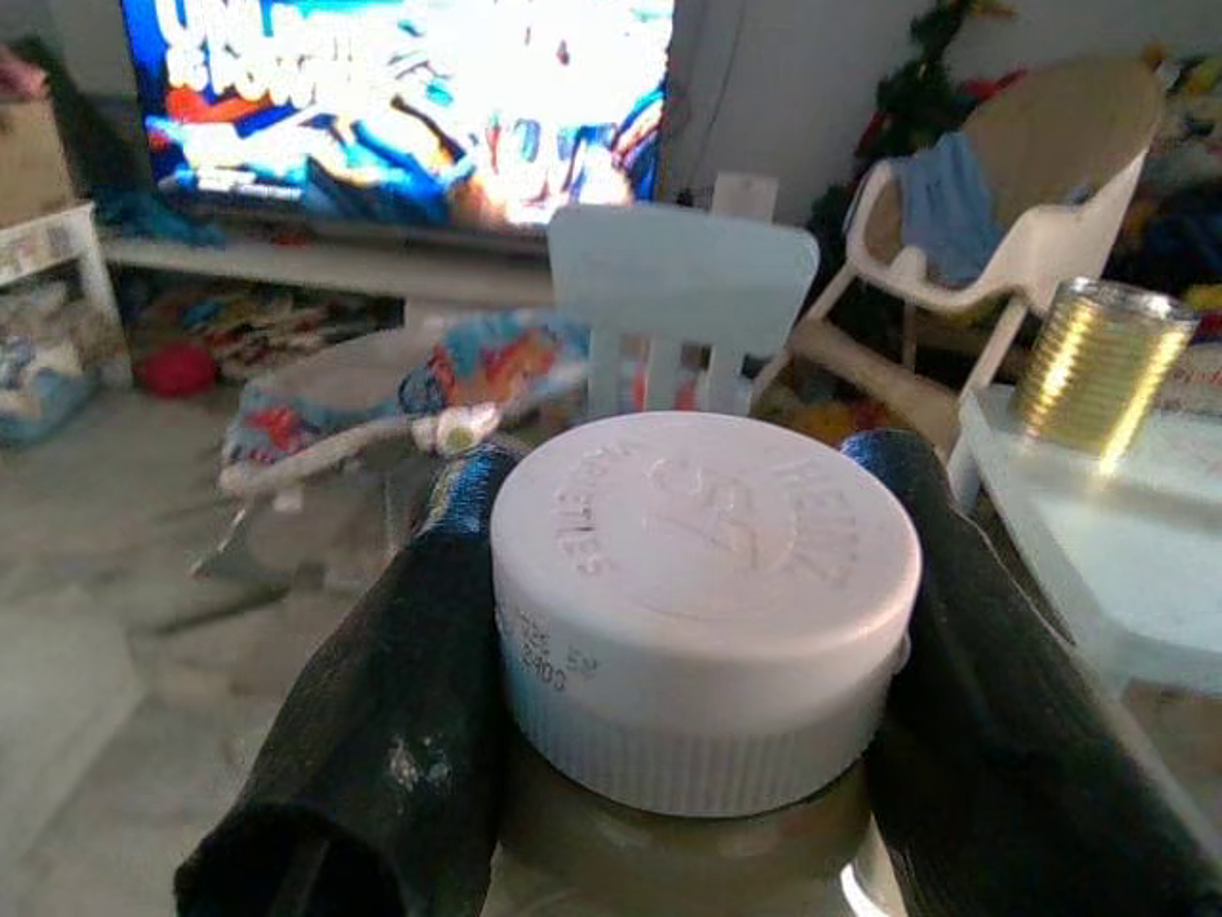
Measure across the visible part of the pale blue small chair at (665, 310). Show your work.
Real span ≈ 31.0 cm
Edge pixels: (563, 313), (800, 307)
Span in the image = sqrt((800 - 563)^2 + (313 - 307)^2) = 237 px
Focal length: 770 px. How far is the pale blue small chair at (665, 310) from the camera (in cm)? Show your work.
Distance from the camera = focal length * real span / span in the image = 770 * 31.0 / 237 = 100.7 cm
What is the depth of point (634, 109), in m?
1.481
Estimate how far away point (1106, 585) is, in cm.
63.7
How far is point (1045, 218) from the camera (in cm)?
106.5
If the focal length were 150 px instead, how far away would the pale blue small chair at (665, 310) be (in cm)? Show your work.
Distance from the camera = focal length * real span / span in the image = 150 * 31.0 / 237 = 19.6 cm
